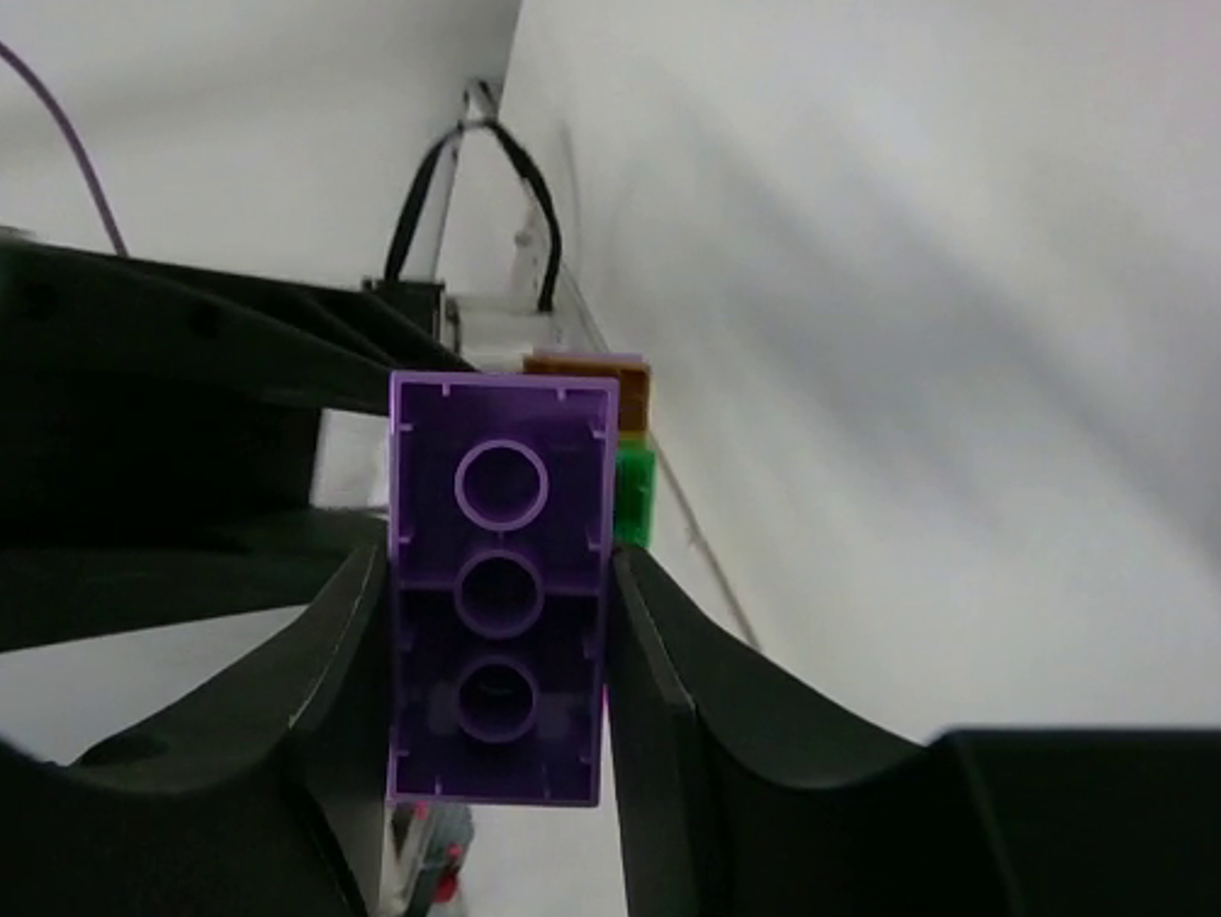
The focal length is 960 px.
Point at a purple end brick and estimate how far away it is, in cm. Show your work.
Pixel: (499, 458)
Opposite edges: (495, 800), (504, 374)
Span in the image = √((504 − 495)² + (800 − 374)²) = 426 px
Real span ≈ 6.2 cm
Depth = focal length × real span / span in the image = 960 × 6.2 / 426 = 14.0 cm
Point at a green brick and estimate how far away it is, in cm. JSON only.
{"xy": [636, 460], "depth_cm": 19.4}
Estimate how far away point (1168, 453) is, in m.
0.262
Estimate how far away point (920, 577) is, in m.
0.352
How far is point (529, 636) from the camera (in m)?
0.140
